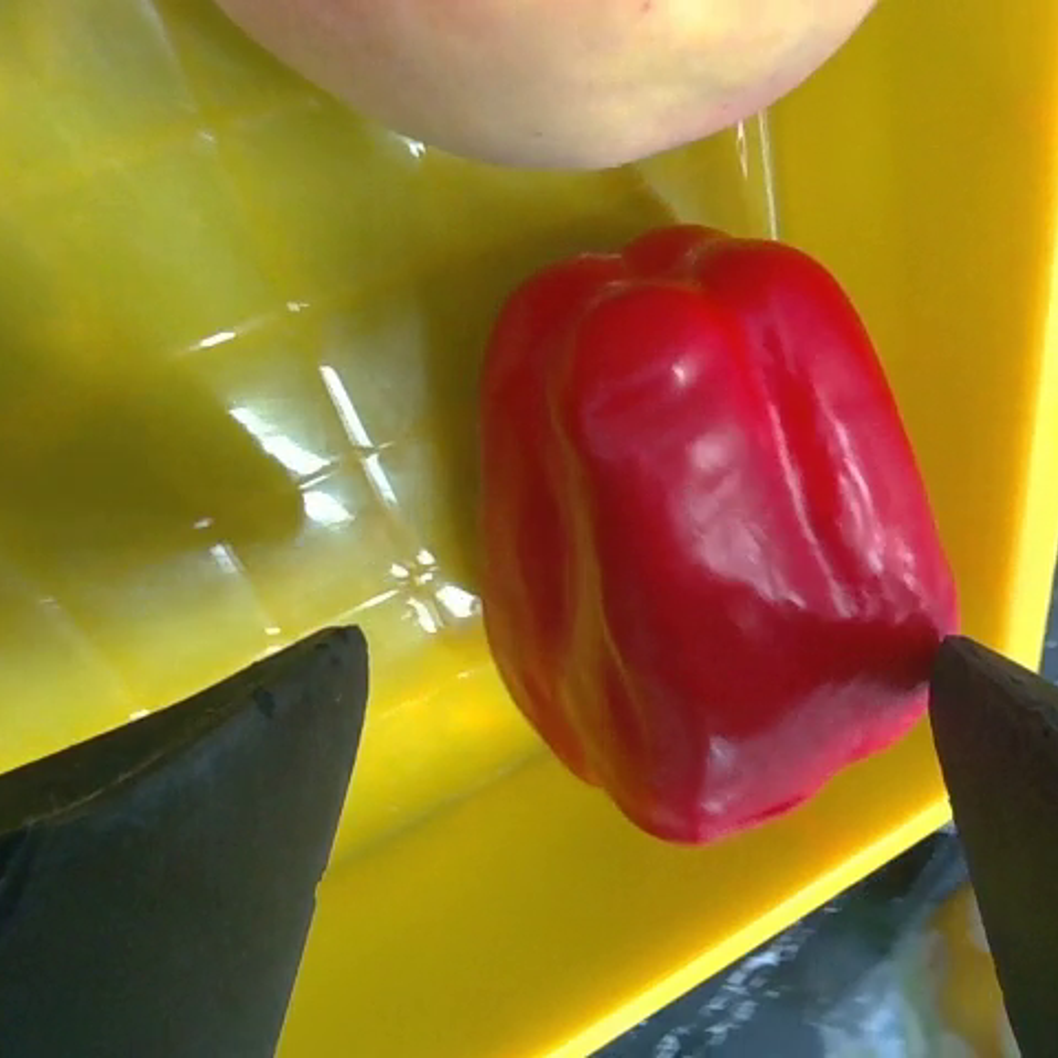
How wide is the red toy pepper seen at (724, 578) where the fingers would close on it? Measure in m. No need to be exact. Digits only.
0.07

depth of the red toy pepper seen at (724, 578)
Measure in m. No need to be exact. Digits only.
0.12

